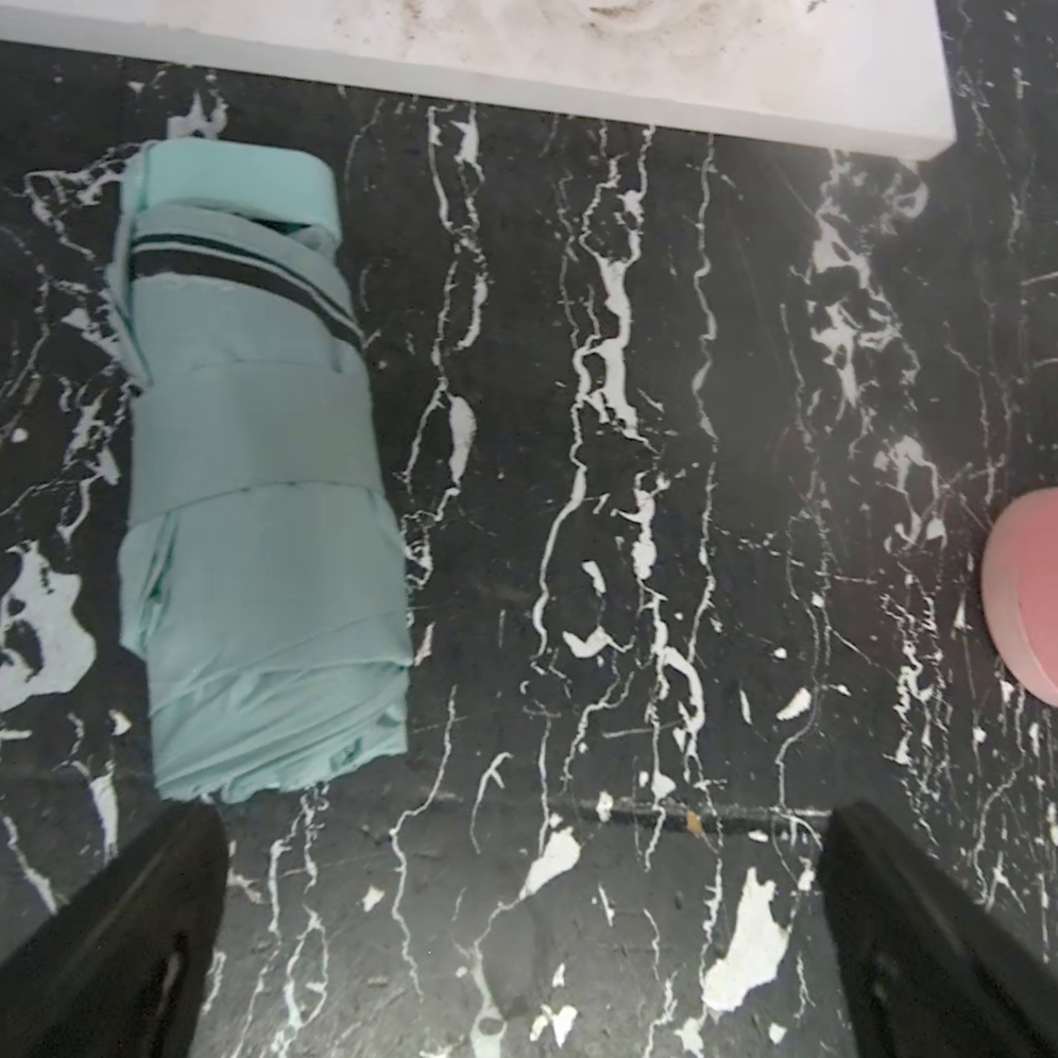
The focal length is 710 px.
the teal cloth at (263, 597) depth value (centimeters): 15.8
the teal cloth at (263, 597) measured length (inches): 6.3
